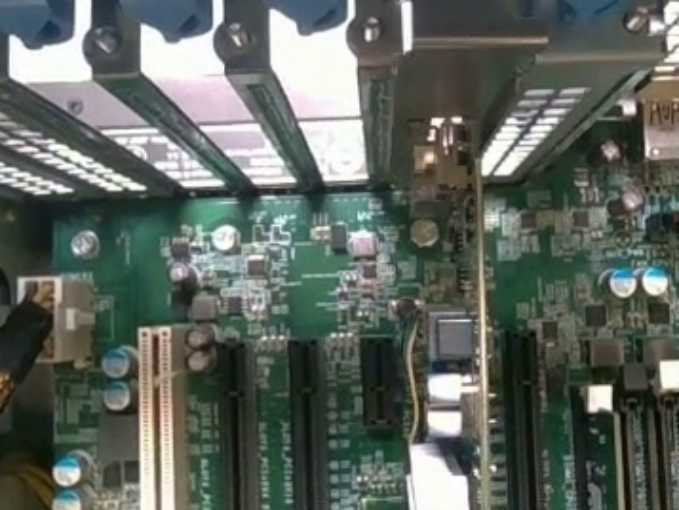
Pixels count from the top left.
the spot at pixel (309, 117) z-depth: 15.0 cm.
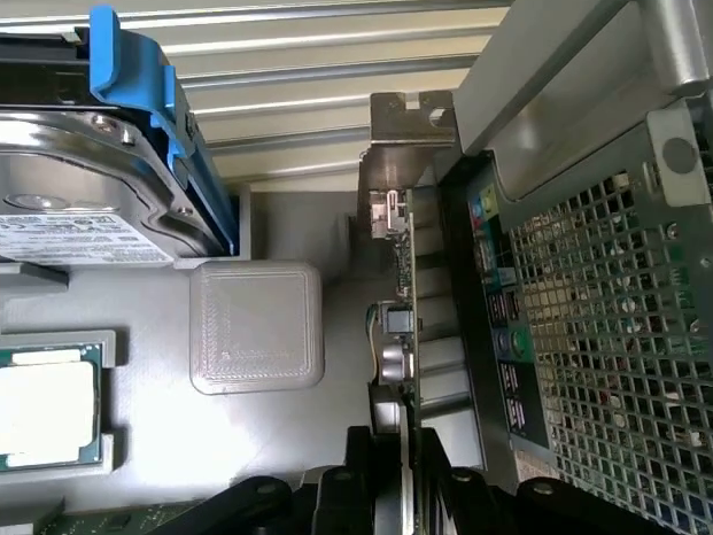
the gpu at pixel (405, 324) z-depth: 14.0 cm.
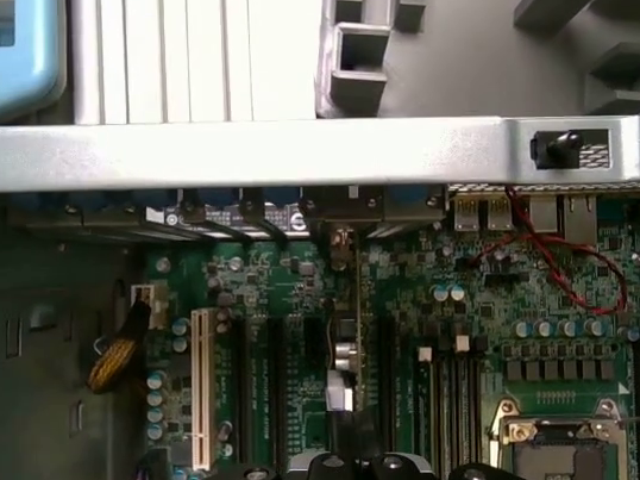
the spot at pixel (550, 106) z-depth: 28.2 cm.
